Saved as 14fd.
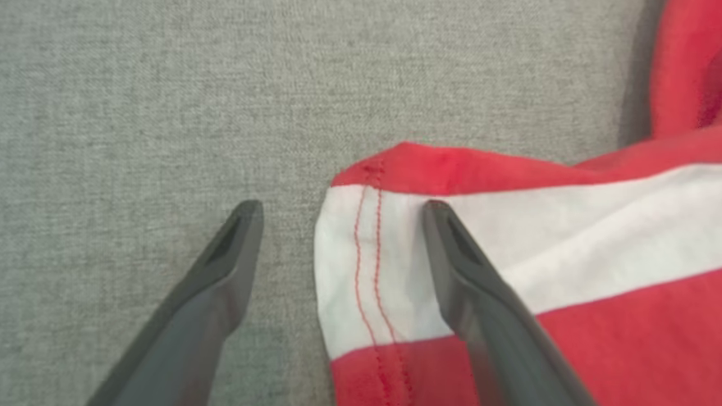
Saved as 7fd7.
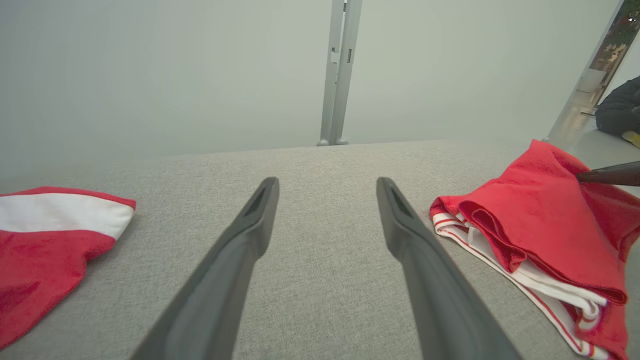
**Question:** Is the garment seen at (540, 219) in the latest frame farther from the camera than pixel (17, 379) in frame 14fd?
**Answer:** Yes

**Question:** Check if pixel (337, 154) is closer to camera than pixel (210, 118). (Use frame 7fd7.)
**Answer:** Yes

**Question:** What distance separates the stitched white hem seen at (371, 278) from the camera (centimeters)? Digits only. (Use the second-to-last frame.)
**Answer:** 10.6

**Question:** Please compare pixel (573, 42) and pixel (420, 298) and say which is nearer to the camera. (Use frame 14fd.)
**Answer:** pixel (420, 298)

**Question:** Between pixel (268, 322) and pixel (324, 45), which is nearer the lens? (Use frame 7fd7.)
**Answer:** pixel (268, 322)

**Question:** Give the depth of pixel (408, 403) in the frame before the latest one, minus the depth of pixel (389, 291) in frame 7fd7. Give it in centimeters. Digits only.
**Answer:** -10.0

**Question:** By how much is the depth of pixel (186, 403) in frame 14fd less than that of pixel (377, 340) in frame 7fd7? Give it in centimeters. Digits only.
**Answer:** 10.2

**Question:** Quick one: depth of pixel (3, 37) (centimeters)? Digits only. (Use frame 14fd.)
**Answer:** 10.5

